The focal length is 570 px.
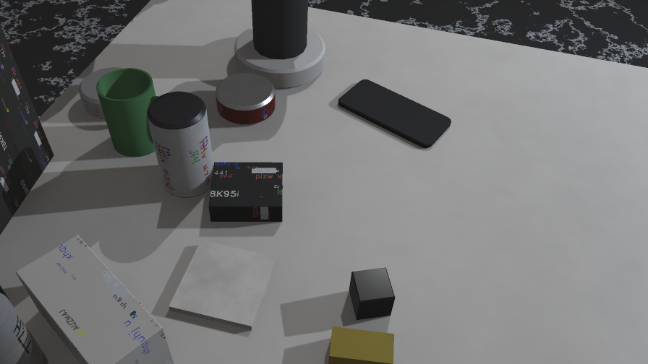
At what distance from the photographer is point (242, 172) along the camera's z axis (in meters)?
0.712

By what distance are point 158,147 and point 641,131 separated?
69.3 centimetres

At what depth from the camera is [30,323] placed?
0.589 m

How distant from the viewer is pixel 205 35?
97.0 centimetres

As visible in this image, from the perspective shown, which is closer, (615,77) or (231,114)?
(231,114)

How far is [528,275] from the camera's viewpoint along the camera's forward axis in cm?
66.1

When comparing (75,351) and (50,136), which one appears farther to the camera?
(50,136)

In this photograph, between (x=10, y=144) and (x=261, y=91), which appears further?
(x=261, y=91)

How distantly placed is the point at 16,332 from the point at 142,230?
20.7cm

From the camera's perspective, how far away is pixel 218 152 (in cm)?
77.7

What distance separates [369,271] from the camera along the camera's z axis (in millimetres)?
609

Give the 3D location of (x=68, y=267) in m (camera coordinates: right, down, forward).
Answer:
(-0.247, 0.083, 0.553)

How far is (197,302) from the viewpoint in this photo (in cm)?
60.6

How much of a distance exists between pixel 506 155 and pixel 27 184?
24.80 inches

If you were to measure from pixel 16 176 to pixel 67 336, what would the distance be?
10.46 inches

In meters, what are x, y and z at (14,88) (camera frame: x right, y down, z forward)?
(-0.354, -0.107, 0.654)

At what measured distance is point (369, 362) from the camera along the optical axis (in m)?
0.557
